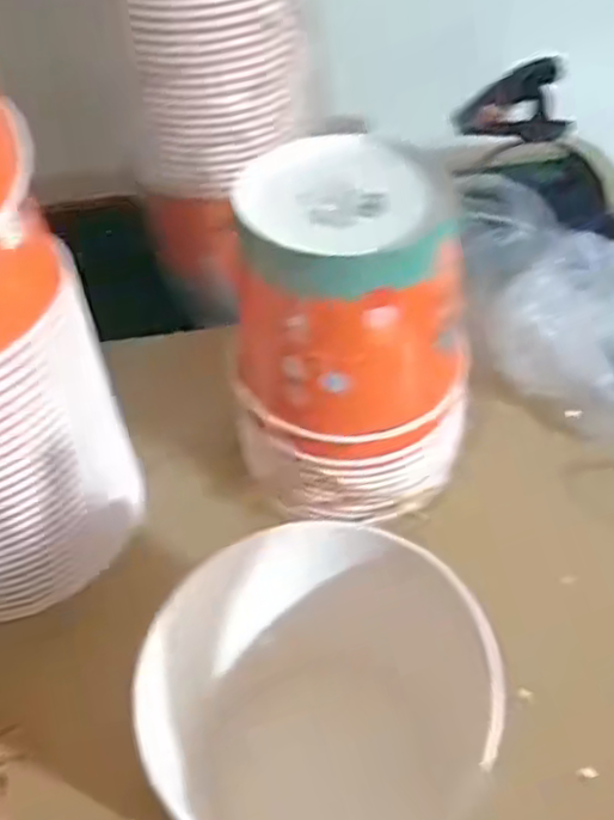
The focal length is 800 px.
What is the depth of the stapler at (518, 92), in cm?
79.4
